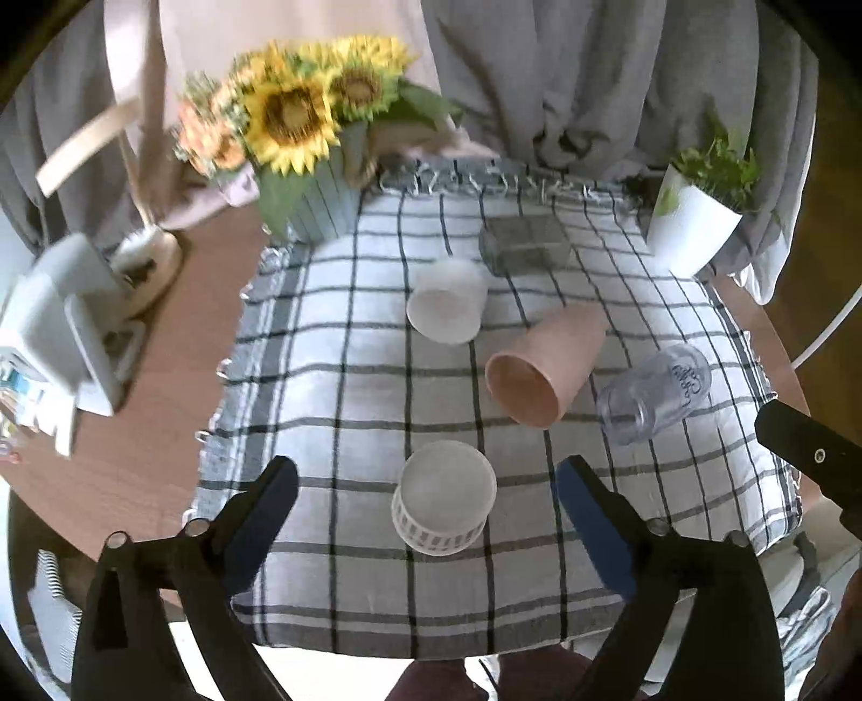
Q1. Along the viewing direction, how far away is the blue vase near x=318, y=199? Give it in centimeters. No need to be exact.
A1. 34 centimeters

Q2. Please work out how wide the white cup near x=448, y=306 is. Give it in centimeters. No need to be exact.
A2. 7 centimeters

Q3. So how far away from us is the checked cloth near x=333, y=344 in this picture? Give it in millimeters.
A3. 321 millimeters

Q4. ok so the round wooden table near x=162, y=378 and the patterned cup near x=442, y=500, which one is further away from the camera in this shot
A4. The round wooden table

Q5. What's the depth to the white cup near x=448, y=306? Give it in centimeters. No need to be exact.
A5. 29 centimeters

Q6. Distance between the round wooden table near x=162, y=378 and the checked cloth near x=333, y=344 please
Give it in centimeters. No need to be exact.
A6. 22 centimeters

